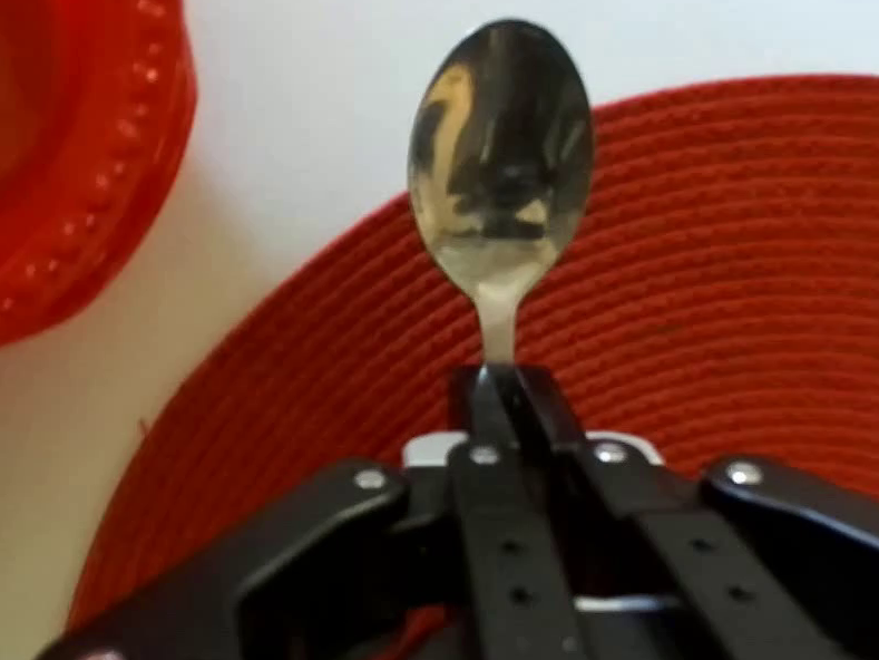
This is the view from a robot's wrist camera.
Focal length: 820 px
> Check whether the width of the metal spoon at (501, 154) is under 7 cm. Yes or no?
yes
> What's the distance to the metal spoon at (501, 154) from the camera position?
Depth: 15.6 cm.
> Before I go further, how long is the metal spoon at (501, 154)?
I make the metal spoon at (501, 154) about 5.7 cm.
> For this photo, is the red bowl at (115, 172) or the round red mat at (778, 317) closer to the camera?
The red bowl is nearer.
